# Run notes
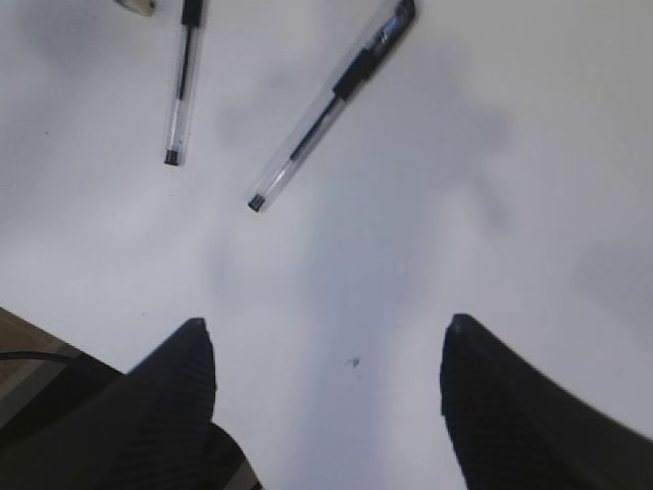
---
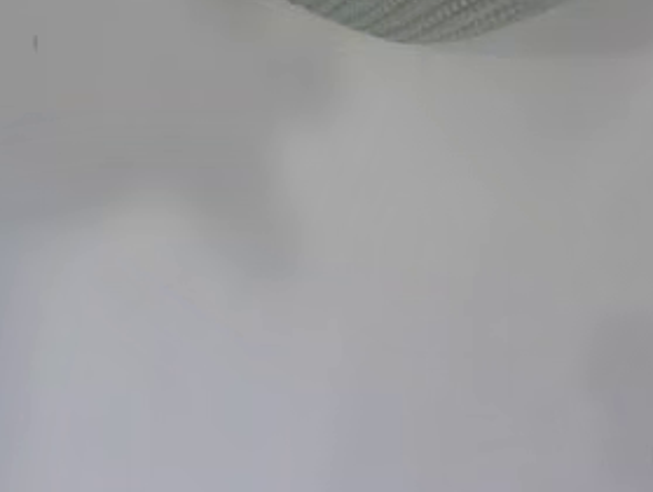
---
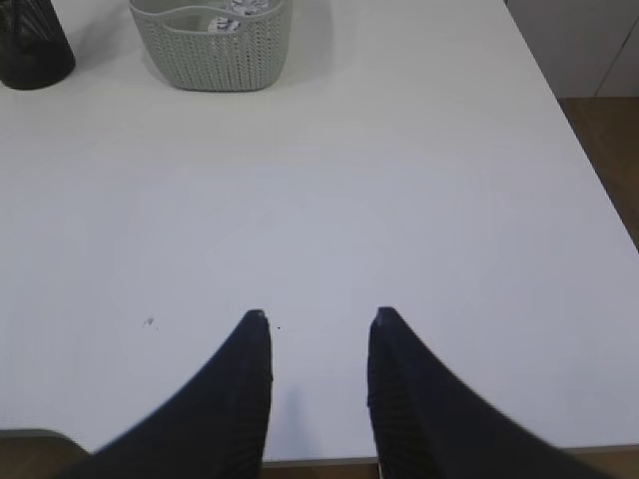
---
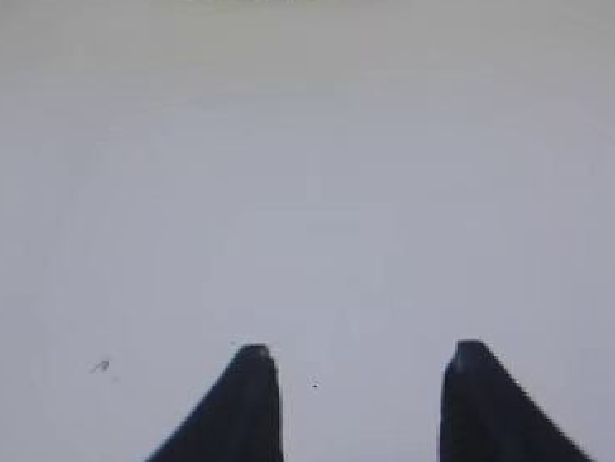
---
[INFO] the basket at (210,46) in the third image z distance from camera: 463 mm
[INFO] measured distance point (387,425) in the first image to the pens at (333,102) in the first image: 192 mm
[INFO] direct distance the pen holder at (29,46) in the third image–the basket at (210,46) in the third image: 187 mm
